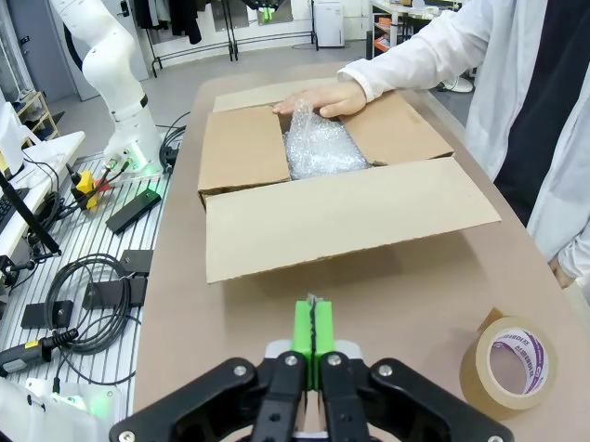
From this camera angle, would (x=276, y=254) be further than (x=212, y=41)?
No

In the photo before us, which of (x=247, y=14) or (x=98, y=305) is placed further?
(x=247, y=14)

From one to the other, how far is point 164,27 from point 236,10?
35.44 inches

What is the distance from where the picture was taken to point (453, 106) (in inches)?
102.39

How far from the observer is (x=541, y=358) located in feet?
0.902

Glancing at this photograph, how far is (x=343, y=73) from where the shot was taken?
0.568m

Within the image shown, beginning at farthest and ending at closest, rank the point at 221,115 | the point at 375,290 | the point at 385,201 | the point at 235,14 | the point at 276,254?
the point at 235,14
the point at 221,115
the point at 375,290
the point at 385,201
the point at 276,254

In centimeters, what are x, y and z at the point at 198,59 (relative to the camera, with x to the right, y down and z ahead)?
(-126.0, -211.6, 386.5)

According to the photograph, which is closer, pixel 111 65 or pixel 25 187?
pixel 111 65

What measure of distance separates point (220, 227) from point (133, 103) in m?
0.629

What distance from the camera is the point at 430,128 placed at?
1.576 ft

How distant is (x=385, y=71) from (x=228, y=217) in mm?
416

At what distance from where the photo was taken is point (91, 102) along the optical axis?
11.335ft

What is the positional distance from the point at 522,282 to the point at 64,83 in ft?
17.399

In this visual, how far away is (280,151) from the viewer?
0.465 meters

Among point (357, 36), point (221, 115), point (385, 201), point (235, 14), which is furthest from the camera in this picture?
point (357, 36)

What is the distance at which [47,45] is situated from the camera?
316.1 cm

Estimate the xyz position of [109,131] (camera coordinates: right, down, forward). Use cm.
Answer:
(-178.1, -87.1, 276.0)

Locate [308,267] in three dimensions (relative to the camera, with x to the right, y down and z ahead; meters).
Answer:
(0.019, 0.063, 0.444)

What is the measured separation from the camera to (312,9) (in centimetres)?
347.3

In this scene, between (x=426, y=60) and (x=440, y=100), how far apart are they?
2.513 metres

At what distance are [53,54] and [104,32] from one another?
435.0cm

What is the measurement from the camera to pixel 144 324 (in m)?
0.398
